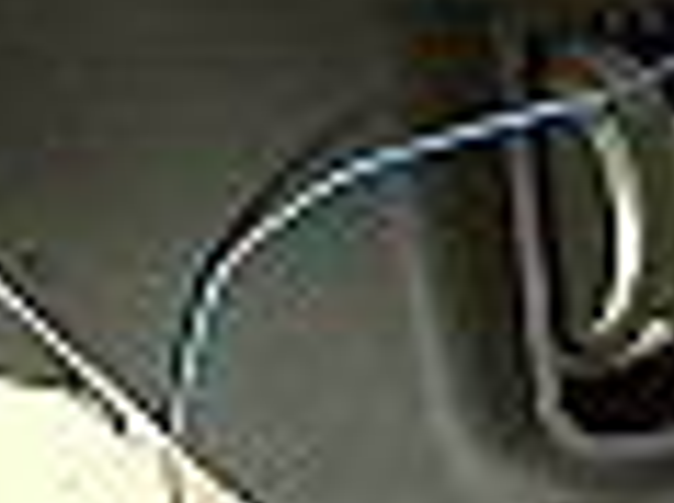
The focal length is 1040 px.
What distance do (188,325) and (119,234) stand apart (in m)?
0.04

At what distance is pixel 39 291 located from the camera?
1.267 feet

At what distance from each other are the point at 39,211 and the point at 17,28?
0.07 metres

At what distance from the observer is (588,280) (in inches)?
15.15

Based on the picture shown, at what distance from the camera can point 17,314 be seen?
0.39m

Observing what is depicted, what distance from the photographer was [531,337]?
406 millimetres

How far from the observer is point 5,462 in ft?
2.32

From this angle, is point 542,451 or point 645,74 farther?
point 542,451

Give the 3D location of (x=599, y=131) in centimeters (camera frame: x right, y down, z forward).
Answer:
(9.4, -4.3, 36.4)

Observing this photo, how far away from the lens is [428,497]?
0.42m

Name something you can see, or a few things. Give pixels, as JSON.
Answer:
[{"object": "blue cable", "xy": [428, 142]}]

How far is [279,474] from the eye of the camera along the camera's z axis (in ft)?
1.34

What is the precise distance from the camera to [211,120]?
40.3 cm

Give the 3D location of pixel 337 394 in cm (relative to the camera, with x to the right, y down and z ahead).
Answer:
(0.0, 5.7, 41.2)

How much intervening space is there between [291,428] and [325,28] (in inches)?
6.17

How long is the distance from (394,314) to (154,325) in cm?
9.3
